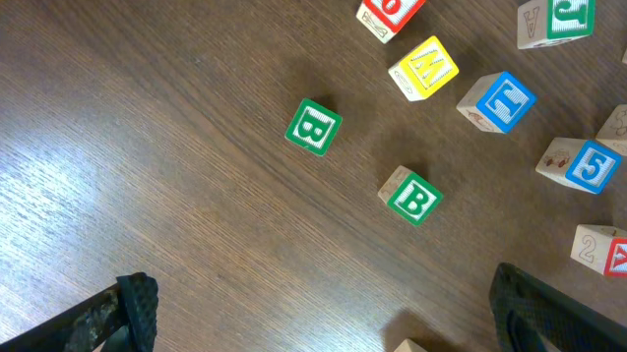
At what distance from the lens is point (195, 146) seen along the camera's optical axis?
247 mm

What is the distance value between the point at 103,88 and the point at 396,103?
22.0 centimetres

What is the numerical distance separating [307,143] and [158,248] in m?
0.155

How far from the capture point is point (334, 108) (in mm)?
242

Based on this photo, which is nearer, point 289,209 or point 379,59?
point 379,59

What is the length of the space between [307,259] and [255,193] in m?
0.070

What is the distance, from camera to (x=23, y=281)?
0.878 ft

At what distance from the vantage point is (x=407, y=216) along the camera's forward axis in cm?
22.7

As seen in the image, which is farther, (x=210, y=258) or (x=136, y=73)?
(x=210, y=258)

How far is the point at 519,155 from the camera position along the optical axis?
0.249 meters

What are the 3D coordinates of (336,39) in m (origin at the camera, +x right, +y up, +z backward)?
(0.017, 0.100, -0.233)

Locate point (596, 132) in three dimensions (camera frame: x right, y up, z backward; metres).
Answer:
(0.221, 0.034, -0.245)

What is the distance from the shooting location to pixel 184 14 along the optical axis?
0.752ft

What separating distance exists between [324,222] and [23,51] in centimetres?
25.8

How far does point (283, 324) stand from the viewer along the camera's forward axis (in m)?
0.276

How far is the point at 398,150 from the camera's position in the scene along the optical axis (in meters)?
0.248

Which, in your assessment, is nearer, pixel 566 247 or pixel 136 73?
pixel 136 73

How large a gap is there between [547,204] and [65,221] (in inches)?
15.42

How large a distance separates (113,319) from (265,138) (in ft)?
0.598

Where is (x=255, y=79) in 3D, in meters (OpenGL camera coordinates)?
(-0.043, 0.072, -0.237)

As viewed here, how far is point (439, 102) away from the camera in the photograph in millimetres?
241
